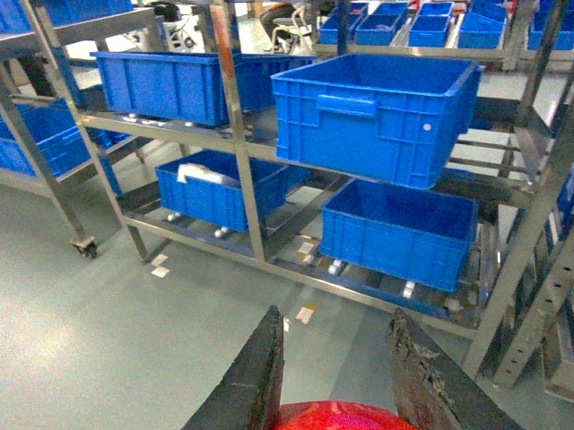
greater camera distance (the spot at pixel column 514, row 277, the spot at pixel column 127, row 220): The spot at pixel column 127, row 220
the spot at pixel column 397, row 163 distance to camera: 62.2 centimeters
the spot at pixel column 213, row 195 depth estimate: 125.5 centimeters
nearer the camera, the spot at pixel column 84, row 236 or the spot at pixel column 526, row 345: The spot at pixel column 526, row 345
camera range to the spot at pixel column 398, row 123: 58.7 centimeters
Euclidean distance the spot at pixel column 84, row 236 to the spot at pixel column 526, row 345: 163.6 centimeters
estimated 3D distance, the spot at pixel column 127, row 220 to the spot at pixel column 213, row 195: 39.3 centimeters
